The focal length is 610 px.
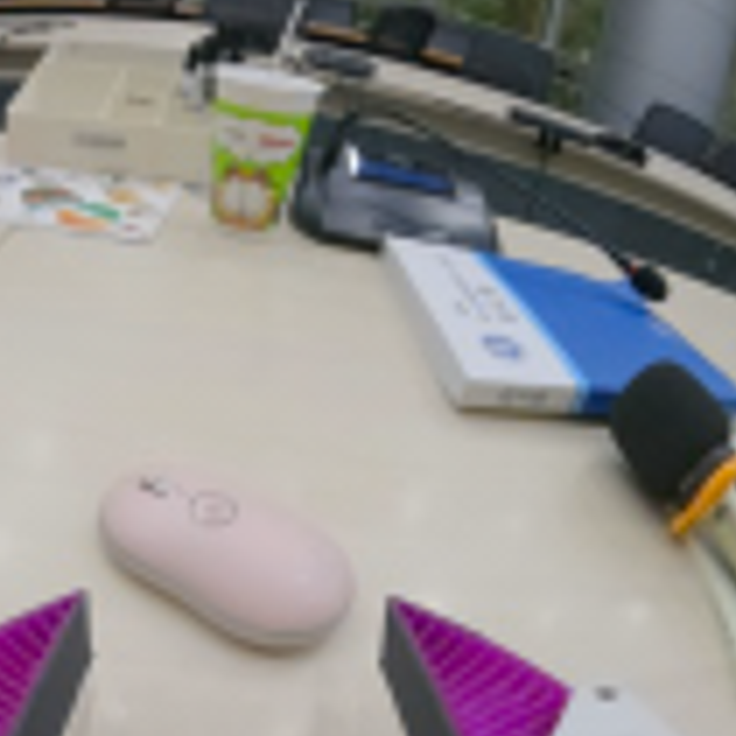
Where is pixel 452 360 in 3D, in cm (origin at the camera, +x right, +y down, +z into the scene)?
(5.3, -0.5, 38.3)

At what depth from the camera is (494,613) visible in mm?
258

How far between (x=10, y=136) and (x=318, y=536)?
0.520 metres

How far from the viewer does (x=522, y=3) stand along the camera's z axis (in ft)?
15.465

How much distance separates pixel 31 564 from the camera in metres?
0.206

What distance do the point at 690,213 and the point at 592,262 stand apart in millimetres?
1378

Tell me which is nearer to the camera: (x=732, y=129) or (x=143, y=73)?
(x=143, y=73)

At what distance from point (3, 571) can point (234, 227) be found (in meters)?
0.351

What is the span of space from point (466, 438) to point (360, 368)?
80mm

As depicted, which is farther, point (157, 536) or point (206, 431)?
point (206, 431)

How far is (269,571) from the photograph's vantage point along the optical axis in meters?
0.211

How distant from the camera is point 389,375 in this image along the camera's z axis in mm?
389

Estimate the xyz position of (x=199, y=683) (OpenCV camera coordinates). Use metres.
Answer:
(-0.055, 0.113, 0.193)

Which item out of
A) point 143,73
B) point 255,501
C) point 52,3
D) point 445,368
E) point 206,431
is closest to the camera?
point 255,501

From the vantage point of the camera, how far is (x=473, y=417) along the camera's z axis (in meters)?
0.378

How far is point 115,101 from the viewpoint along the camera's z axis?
548mm

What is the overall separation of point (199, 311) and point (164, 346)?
4.8 cm

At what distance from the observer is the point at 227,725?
183 mm

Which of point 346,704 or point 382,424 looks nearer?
point 346,704

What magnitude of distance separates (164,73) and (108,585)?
562mm

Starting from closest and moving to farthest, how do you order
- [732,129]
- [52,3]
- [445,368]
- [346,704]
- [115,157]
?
1. [346,704]
2. [445,368]
3. [115,157]
4. [52,3]
5. [732,129]

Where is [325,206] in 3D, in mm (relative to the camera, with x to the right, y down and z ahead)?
(-34, -143, 532)

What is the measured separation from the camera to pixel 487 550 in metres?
0.290
